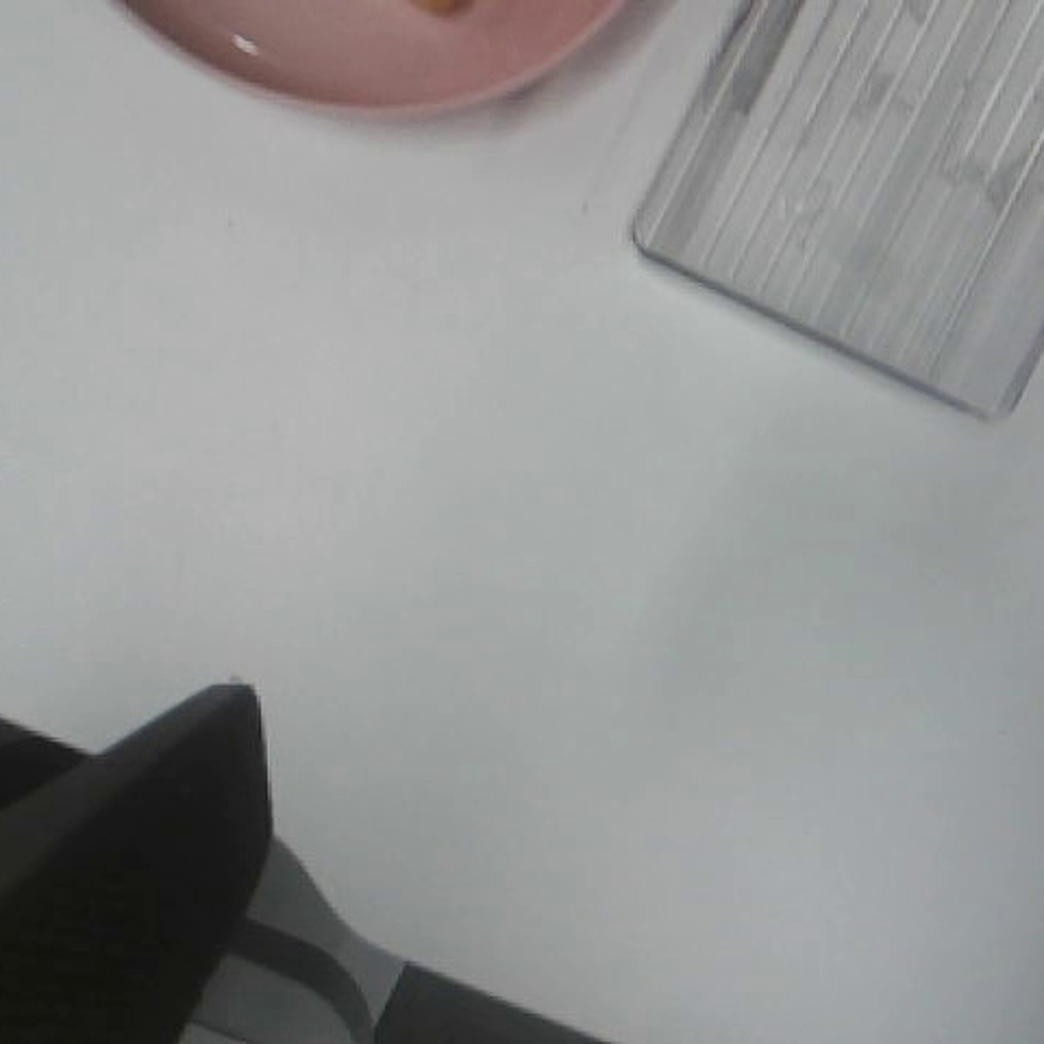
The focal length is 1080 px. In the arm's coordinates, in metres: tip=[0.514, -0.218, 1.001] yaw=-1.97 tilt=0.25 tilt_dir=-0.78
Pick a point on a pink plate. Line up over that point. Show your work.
Pink plate: at (388, 55)
Going straight down, the gripper lands at: (594, 472)
Error right in the picture ≈ -0.067 m
Error up in the picture ≈ 0.136 m
Picture right, in the arm's axes = (cos(yaw), sin(yaw)) = (cos(-1.97), sin(-1.97)) = (-0.389, -0.921)
Picture up, in the arm's axes = (-sin(yaw), cos(yaw)) = (0.921, -0.389)
Move = error right * picture right + error up * picture up = -0.067 * (-0.389, -0.921) + 0.136 * (0.921, -0.389) = (0.151, 0.009) m
New position = tip + move = (0.514, -0.218) + (0.151, 0.009) = (0.665, -0.209) m
Distance to move = sqrt(0.151^2 + 0.009^2) = 0.151 m
Lined up to begin with (within 0.02 m)? 0.151 >= 0.02, so no
